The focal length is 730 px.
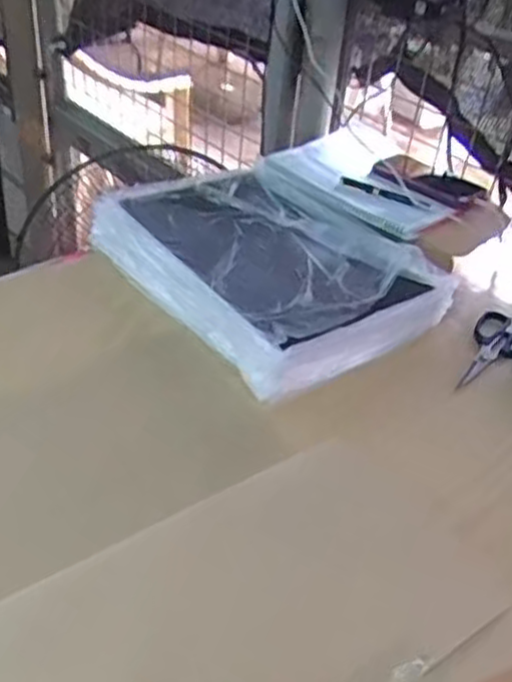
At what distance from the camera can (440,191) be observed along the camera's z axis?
3.902 ft

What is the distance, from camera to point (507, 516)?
73.4 centimetres

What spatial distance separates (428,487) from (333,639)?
0.808 ft

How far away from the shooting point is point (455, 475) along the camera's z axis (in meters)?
0.77

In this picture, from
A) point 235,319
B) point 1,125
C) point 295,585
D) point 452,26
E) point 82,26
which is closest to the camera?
point 295,585

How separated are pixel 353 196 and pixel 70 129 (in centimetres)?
125.1

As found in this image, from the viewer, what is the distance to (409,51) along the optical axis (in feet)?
3.97

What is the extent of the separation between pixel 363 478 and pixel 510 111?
2.312 ft

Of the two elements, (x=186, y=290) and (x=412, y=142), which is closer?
(x=186, y=290)

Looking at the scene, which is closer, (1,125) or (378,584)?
(378,584)

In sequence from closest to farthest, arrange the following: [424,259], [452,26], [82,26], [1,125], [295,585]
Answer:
1. [295,585]
2. [424,259]
3. [452,26]
4. [82,26]
5. [1,125]

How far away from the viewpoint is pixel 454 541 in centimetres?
67.4

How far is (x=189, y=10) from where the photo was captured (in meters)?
1.50

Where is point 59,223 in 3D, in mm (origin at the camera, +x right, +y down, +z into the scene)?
(-655, -390, 2441)

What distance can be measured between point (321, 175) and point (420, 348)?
37.0 cm

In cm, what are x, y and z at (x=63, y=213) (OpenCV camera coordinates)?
(-63.5, -41.9, 241.6)

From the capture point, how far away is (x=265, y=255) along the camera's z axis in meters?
0.98

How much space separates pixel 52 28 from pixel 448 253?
143.9cm

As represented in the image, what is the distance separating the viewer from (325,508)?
657 millimetres

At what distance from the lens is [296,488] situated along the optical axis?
665 millimetres

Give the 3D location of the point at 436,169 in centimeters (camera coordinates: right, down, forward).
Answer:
(30.8, -29.3, 126.7)

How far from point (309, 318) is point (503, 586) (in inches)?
14.52

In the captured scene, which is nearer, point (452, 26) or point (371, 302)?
point (371, 302)
